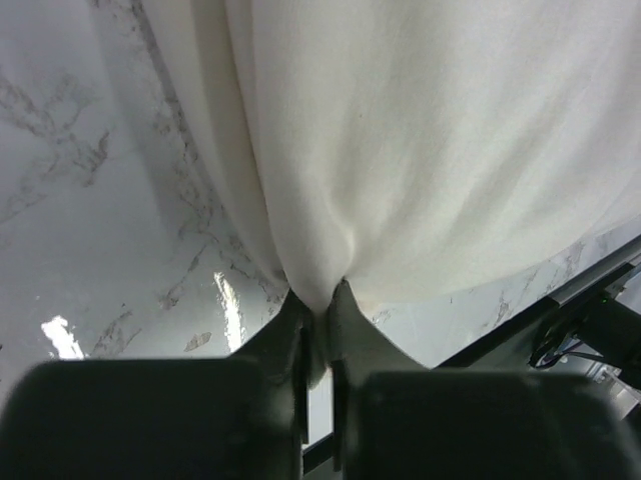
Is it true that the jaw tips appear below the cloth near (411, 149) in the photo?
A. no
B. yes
B. yes
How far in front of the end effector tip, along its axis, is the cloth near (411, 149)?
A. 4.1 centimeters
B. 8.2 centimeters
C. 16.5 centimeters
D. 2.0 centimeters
A. 4.1 centimeters
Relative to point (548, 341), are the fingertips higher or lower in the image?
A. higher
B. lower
A. higher
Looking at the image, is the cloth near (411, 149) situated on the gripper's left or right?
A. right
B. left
A. right
